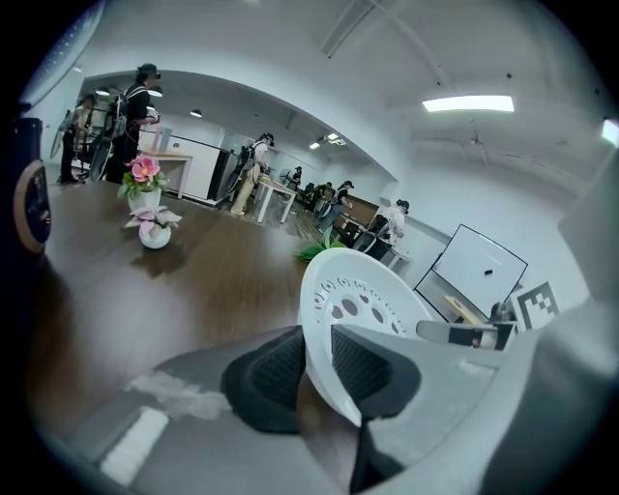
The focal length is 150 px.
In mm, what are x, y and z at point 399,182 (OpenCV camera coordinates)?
(1942, -1615, 2892)

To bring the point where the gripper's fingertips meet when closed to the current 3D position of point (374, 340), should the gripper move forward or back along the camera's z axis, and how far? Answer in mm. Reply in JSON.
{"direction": "back", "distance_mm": 35}

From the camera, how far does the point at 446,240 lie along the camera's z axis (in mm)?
2017

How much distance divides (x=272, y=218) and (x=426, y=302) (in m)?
3.46

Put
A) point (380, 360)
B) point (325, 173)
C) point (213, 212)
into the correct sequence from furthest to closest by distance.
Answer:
point (325, 173), point (213, 212), point (380, 360)

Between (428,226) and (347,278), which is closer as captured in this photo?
(347,278)

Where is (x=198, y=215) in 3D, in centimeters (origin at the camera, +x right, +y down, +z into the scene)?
(-35.9, -11.5, 37.3)

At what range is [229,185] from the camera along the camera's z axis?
2.33 meters

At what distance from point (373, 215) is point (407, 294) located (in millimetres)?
3881

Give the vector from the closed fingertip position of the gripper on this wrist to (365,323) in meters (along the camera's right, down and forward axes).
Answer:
(0.048, 0.026, 0.040)

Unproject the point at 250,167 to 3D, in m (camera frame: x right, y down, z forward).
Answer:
(-1.041, -1.376, 2.062)

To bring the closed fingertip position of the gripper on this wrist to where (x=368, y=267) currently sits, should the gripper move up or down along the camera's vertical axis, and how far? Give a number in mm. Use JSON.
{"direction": "up", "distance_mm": 34}

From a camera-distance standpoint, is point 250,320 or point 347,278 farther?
point 250,320

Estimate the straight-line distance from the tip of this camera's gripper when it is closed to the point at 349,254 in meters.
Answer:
0.08

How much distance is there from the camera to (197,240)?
285 mm

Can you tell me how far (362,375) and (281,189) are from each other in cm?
282.9

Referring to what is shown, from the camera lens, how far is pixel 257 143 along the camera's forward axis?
75.83 inches

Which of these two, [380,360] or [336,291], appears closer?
[380,360]

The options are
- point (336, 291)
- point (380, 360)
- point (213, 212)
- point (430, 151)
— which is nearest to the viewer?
point (380, 360)

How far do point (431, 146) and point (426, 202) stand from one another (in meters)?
1.28

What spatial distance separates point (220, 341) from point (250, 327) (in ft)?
0.16

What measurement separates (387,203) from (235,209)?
3.29 meters

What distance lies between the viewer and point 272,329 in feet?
0.68

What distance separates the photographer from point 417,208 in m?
2.56

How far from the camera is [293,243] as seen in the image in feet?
1.70

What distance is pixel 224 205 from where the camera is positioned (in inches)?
98.34

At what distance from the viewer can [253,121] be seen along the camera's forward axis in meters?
4.11
